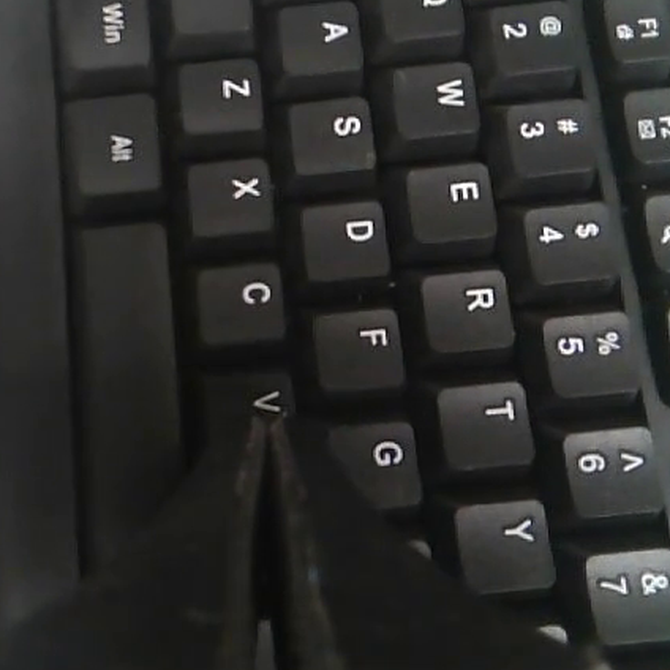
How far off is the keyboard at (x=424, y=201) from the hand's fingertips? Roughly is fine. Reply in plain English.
Measured at the fingertips, my distance to the keyboard is 6 cm.
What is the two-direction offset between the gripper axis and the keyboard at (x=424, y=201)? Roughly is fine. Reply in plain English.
The in-plane displacement from the gripper axis to the keyboard at (x=424, y=201) amounts to 3 cm to the right and 4 cm up.
